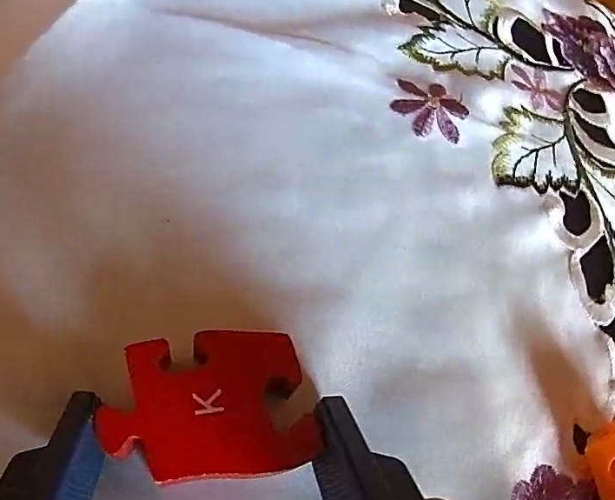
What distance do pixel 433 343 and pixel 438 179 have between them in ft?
0.177

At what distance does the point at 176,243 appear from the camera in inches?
5.25

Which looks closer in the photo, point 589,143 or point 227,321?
point 227,321

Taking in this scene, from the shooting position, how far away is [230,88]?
0.162m

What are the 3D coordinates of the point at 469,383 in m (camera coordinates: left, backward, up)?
(-0.044, -0.135, -0.035)

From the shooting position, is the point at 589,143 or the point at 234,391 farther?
the point at 589,143

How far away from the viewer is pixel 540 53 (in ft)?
0.695

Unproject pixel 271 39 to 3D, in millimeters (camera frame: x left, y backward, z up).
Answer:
(11, -177, 73)

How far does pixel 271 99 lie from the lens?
16.4 cm

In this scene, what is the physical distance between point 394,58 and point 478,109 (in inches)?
1.39

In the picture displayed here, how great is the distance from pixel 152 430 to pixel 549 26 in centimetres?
24.5

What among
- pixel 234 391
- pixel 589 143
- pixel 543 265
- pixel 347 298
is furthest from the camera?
pixel 589 143

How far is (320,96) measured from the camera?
169 millimetres

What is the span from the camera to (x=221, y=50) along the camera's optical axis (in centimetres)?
16.9

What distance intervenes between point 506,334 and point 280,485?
7.7 centimetres

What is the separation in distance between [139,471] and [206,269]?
0.172 ft

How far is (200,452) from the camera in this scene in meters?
0.099

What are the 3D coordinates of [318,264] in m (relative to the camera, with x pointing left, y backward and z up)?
(-0.003, -0.141, -0.004)

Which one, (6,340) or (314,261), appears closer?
(6,340)

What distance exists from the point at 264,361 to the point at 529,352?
0.265 ft

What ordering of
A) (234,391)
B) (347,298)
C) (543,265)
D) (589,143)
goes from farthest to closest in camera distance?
(589,143) > (543,265) > (347,298) > (234,391)

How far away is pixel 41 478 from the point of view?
0.075m

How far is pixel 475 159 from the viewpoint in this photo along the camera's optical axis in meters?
0.173
